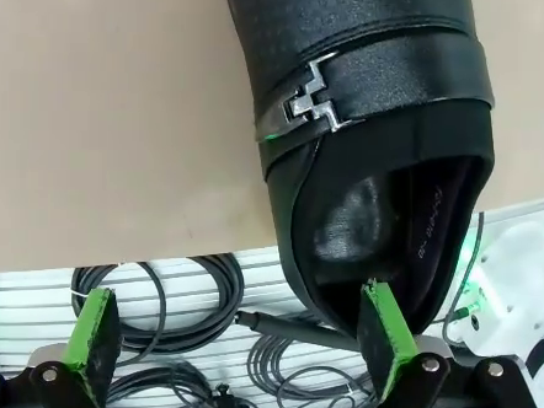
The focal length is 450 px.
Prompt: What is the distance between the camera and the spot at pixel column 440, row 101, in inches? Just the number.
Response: 5.0

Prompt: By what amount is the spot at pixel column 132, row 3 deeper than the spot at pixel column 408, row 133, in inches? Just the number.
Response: 1.6

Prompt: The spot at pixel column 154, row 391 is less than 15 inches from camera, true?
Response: nope

